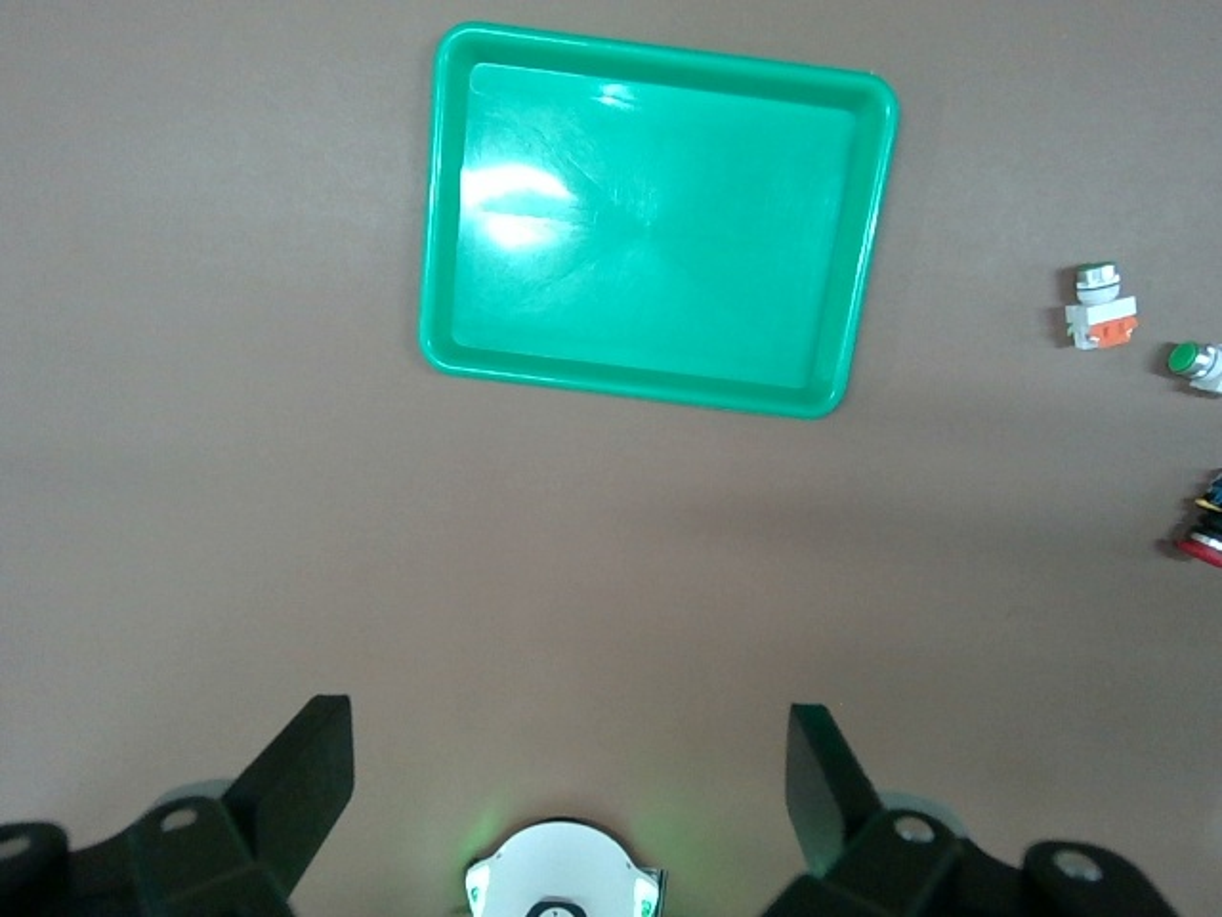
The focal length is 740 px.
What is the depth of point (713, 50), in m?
0.545
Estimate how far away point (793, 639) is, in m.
0.664
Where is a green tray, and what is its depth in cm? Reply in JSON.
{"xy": [650, 218], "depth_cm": 57.5}
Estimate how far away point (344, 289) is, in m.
0.589
